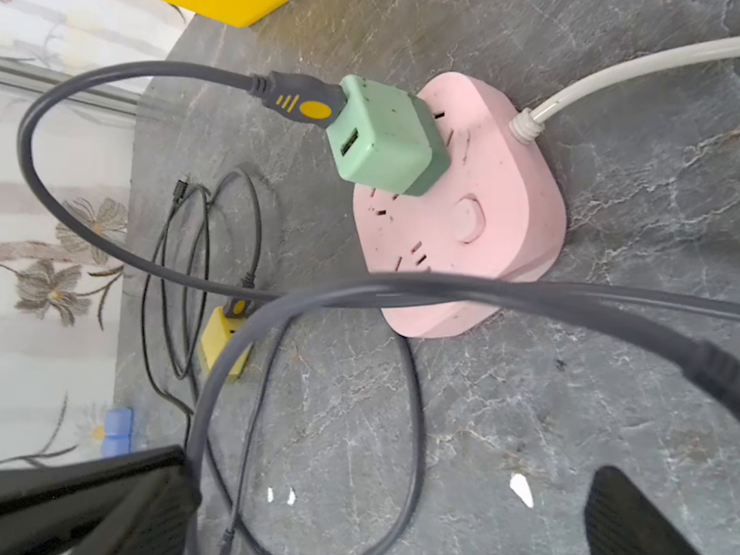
> Robot self-check: advance 7 cm in gripper direction; still short of the pink power strip seen at 484,227?
(a) No (b) Yes
(b) Yes
> Tell me whether the pink power strip seen at 484,227 sits left of the fingers.
(a) Yes (b) No
(b) No
